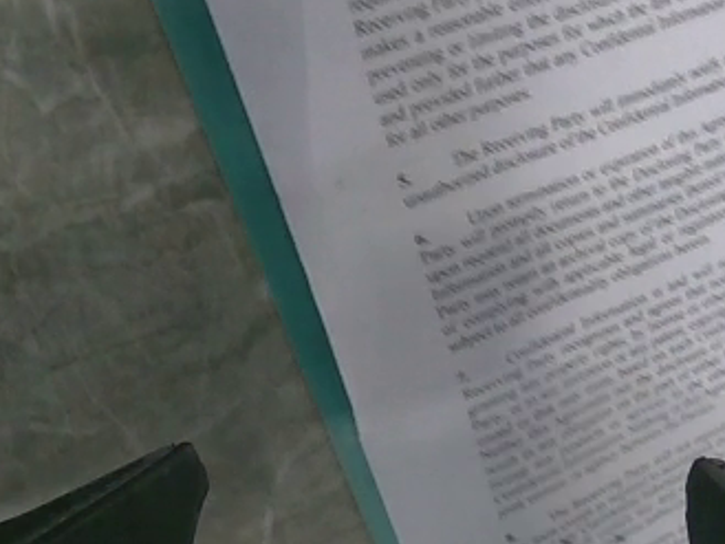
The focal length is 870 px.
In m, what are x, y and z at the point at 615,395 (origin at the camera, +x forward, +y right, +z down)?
(0.210, 0.064, 0.031)

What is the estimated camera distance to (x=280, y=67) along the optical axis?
168mm

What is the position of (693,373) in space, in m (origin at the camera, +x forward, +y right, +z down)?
(0.216, 0.086, 0.026)

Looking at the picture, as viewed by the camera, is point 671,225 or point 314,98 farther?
point 671,225

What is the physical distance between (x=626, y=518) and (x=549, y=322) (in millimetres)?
65

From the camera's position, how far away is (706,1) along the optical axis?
19.1cm

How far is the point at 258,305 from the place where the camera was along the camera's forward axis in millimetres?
178

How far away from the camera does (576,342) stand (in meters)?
0.202

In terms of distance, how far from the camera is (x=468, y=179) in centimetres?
18.5

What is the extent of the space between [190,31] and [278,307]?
54 millimetres

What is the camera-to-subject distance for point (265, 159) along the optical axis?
0.172m

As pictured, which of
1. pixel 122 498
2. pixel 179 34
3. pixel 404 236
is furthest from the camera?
pixel 404 236

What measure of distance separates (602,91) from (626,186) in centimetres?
2.3

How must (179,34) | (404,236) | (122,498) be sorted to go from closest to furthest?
1. (122,498)
2. (179,34)
3. (404,236)

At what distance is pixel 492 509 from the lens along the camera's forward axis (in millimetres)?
207

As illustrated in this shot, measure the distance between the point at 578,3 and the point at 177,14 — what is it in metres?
0.080

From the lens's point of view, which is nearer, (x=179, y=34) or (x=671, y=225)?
(x=179, y=34)

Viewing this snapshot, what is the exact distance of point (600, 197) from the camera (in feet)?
0.639

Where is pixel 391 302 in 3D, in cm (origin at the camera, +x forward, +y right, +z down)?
(18.6, 0.6, 0.7)

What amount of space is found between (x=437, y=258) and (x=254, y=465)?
59 mm

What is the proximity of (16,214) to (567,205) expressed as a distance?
0.363 ft

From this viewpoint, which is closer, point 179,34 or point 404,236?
point 179,34

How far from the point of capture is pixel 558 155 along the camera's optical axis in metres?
0.189
